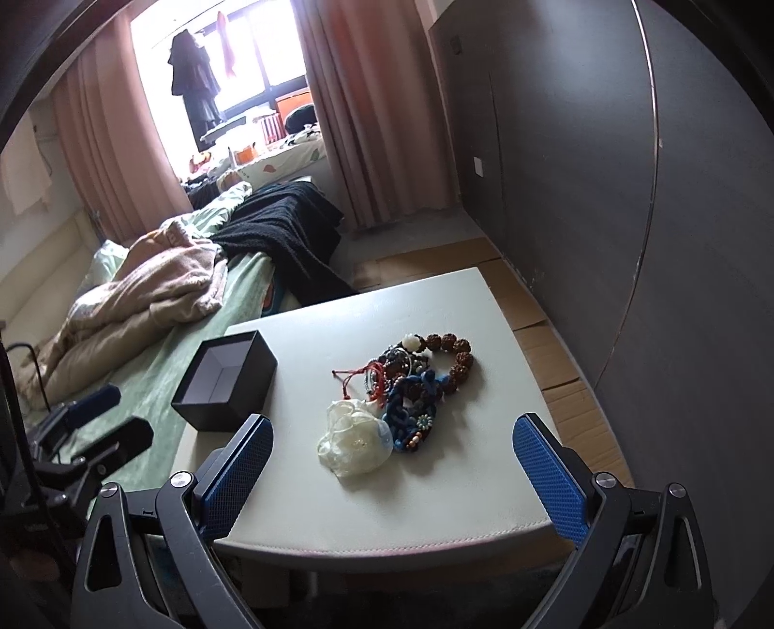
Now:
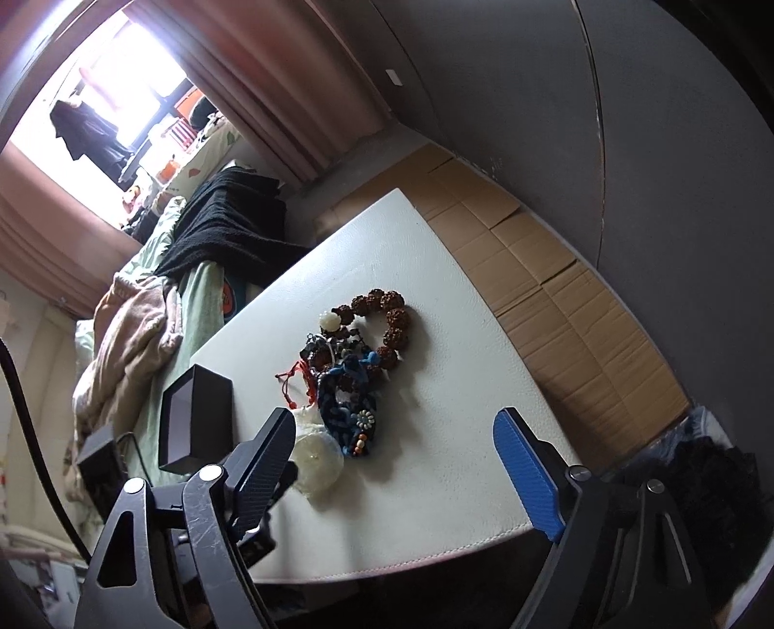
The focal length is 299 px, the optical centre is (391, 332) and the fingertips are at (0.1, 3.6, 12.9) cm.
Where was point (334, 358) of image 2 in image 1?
[411, 370]
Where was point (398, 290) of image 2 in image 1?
[465, 341]
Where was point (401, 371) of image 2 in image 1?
[456, 398]
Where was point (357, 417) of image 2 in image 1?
[417, 419]
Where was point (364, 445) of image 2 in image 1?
[418, 441]
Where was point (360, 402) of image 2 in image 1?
[423, 409]
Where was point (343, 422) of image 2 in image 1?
[402, 420]
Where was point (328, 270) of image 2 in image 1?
[404, 307]
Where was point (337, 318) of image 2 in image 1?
[418, 342]
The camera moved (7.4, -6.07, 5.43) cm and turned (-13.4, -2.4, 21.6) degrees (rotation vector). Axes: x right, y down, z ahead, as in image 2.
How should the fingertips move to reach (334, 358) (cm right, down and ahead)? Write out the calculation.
In image 1: (411, 370)
Lens distortion: small
With the camera's turn undone = (411, 370) rotated by (13.4, 2.4, -21.6) degrees = (423, 289)
Disparity in x = 423 - 334 = 89 px
Pixels from centre = 423 - 391 = 32 px
Depth = (focal length · move right - pixels from centre · move ahead) / disparity = (299 · 7.4 - 32 · 5.43) / 89 = (2212.6 - 173.76) / 89 = 2038.84 / 89 = 22.9 cm
Right of the camera = (x - centre x) · depth / focal length = (334 - 391) · 22.9 / 299 = -4.4 cm
Down from the camera = (y - centre y) · depth / focal length = (358 - 332) · 22.9 / 299 = 2.0 cm
Offset = (right, down, depth) - fingertips = (-4.4, 2.0, 22.9) - (0.1, 3.6, 12.9) = (-4.5, -1.6, 10.0) cm
Is that point where the fingertips would close? no
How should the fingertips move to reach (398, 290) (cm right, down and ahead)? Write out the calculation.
In image 1: (465, 341)
Lens distortion: small
With the camera's turn undone = (465, 341) rotated by (13.4, 2.4, -21.6) degrees = (465, 240)
Disparity in x = 465 - 398 = 67 px
Pixels from centre = 465 - 391 = 74 px
Depth = (focal length · move right - pixels from centre · move ahead) / disparity = (299 · 7.4 - 74 · 5.43) / 67 = (2212.6 - 401.82) / 67 = 1810.78 / 67 = 27.0 cm
Right of the camera = (x - centre x) · depth / focal length = (398 - 391) · 27.0 / 299 = 0.6 cm
Down from the camera = (y - centre y) · depth / focal length = (290 - 332) · 27.0 / 299 = -3.8 cm
Offset = (right, down, depth) - fingertips = (0.6, -3.8, 27.0) - (0.1, 3.6, 12.9) = (0.5, -7.4, 14.1) cm
Is that point where the fingertips would close? no
